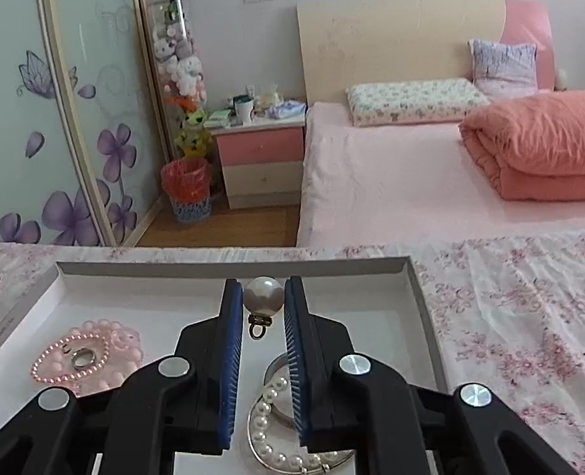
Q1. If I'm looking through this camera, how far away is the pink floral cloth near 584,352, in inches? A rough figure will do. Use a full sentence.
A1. The depth of the pink floral cloth near 584,352 is 9 inches.

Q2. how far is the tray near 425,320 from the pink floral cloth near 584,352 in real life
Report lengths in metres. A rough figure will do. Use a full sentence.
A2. Measured point to point, the pink floral cloth near 584,352 and the tray near 425,320 are 0.13 metres apart.

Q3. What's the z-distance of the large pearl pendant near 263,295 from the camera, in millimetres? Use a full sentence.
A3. The range from the camera to the large pearl pendant near 263,295 is 122 millimetres.

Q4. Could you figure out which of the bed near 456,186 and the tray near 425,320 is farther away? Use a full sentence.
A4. As for the bed near 456,186 and the tray near 425,320, the farther away is the bed.

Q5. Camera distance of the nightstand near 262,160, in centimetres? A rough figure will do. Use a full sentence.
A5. Measured from the camera, the nightstand near 262,160 is 194 centimetres away.

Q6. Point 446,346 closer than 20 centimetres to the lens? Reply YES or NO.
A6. NO

